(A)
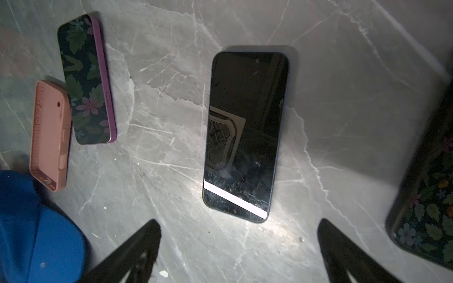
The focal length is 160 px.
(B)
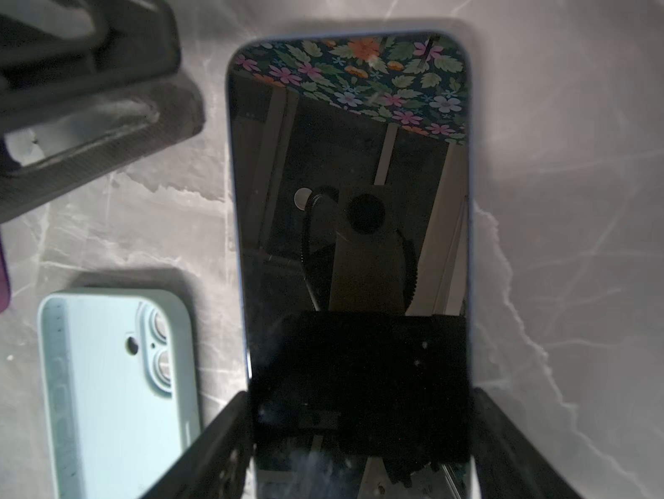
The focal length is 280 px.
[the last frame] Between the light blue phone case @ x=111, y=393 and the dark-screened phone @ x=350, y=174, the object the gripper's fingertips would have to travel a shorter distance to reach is the dark-screened phone.
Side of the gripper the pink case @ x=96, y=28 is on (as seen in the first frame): left
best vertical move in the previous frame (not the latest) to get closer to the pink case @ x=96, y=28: up
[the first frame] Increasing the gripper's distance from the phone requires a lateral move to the right.
